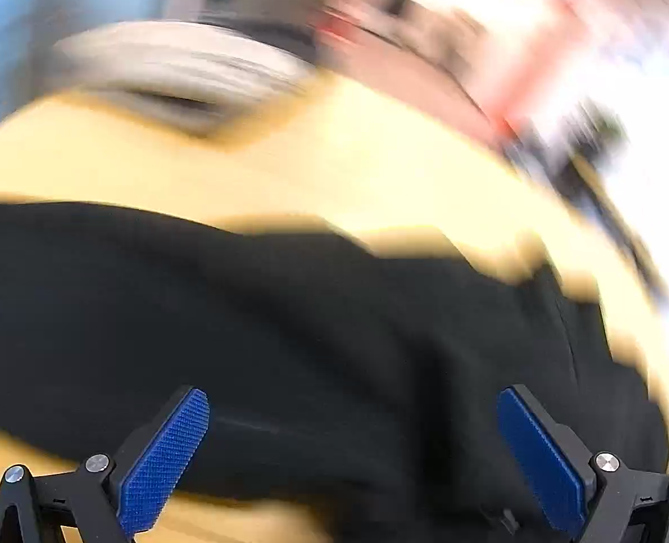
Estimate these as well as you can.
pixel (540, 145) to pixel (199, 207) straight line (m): 3.87
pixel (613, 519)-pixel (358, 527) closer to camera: pixel (613, 519)
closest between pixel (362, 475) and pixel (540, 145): pixel (362, 475)
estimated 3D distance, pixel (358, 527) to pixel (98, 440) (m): 0.14
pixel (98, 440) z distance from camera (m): 0.12
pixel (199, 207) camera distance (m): 0.27
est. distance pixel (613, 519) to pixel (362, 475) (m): 0.14
